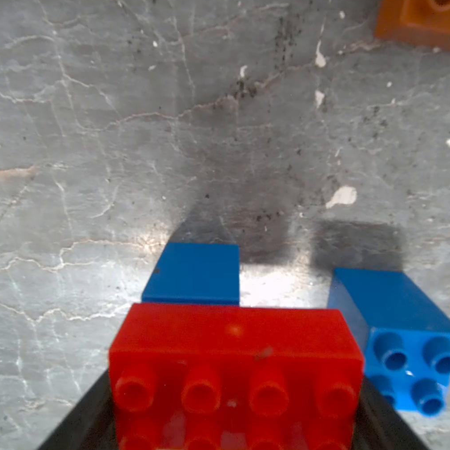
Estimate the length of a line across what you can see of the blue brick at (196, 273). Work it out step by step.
Actual span ≈ 3.2 cm
Edge pixels: (152, 272), (239, 275)
Span in the image = sqrt((239 - 152)^2 + (275 - 272)^2) = 87 px
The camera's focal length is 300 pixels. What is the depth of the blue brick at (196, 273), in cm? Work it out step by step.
Depth = focal length * actual span / span in the image = 300 * 3.2 / 87 = 11.0 cm
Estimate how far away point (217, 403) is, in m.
0.072
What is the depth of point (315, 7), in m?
0.105
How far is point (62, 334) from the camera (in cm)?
14.5
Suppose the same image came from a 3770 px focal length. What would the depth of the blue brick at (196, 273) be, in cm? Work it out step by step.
Depth = focal length * actual span / span in the image = 3770 * 3.2 / 87 = 138.7 cm
